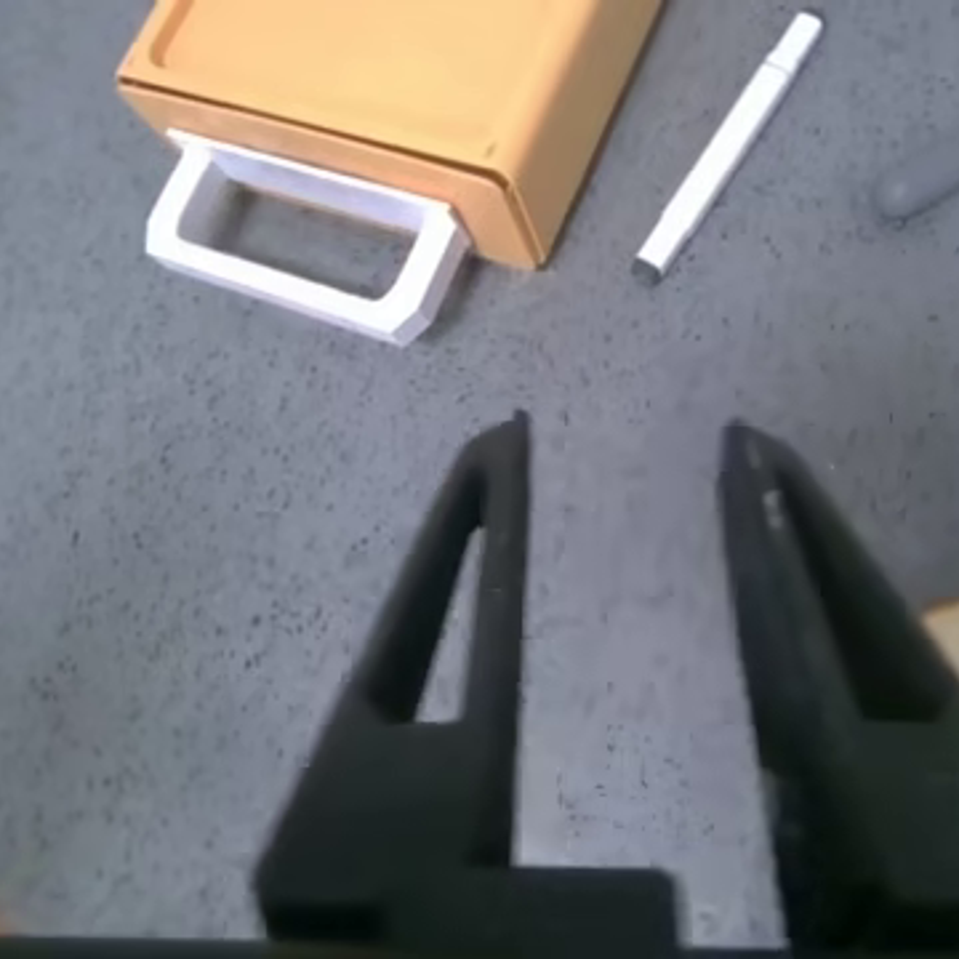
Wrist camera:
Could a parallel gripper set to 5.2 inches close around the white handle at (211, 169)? yes
